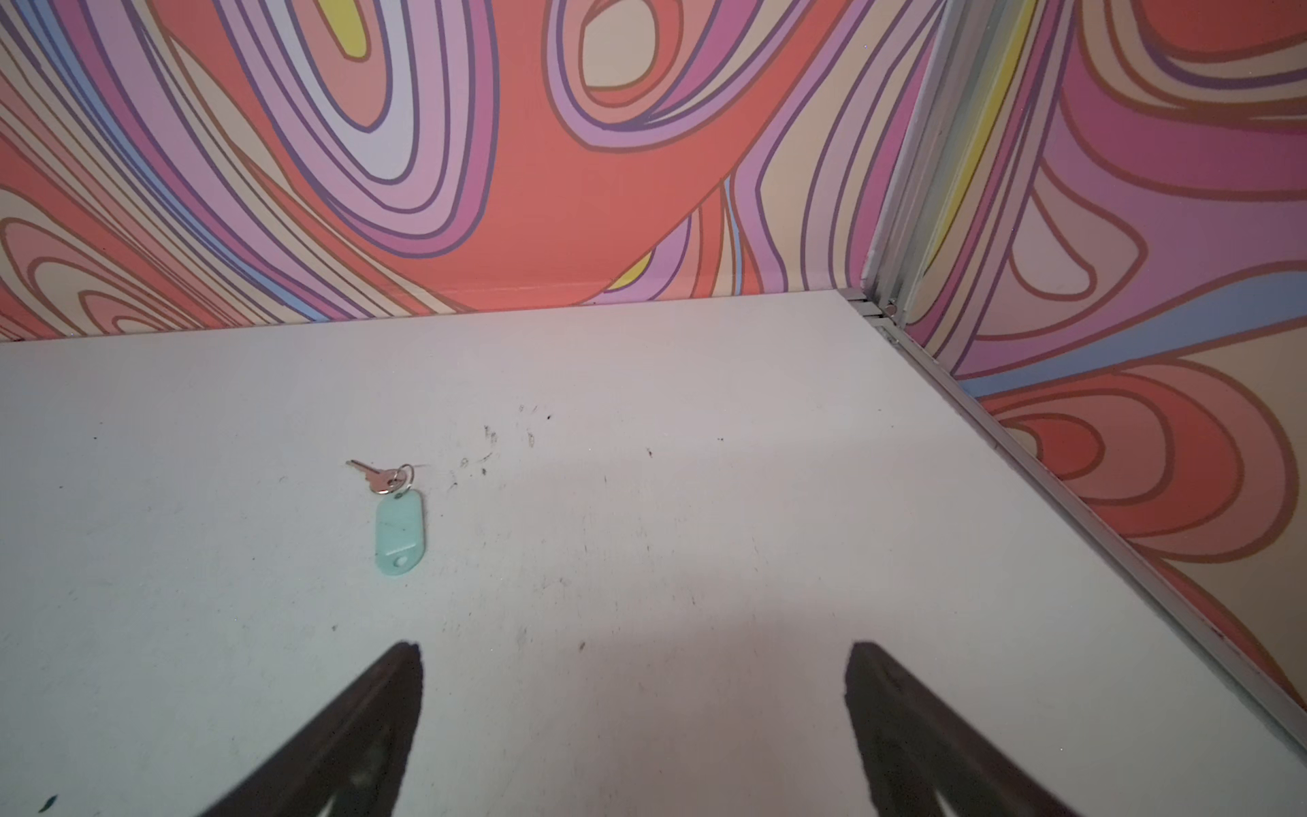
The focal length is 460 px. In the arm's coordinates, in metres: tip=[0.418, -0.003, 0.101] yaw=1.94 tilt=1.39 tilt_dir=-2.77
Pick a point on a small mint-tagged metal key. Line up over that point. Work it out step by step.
Small mint-tagged metal key: pixel (401, 534)
Going straight down, the gripper lands at: (628, 812)
Offset right in the image ≈ -0.114 m
Offset up in the image ≈ 0.105 m
Image right, in the arm's axes = (cos(yaw), sin(yaw)) = (cos(1.94), sin(1.94)) = (-0.361, 0.933)
Image up, in the arm's axes = (-sin(yaw), cos(yaw)) = (-0.933, -0.361)
Move = offset right * image right + offset up * image up = -0.114 * (-0.361, 0.933) + 0.105 * (-0.933, -0.361) = (-0.057, -0.144) m
New position = tip + move = (0.418, -0.003) + (-0.057, -0.144) = (0.361, -0.147) m
Distance to move = sqrt((-0.057)^2 + (-0.144)^2) = 0.155 m
Lined up already (within 0.02 m)? 0.155 >= 0.02, so no
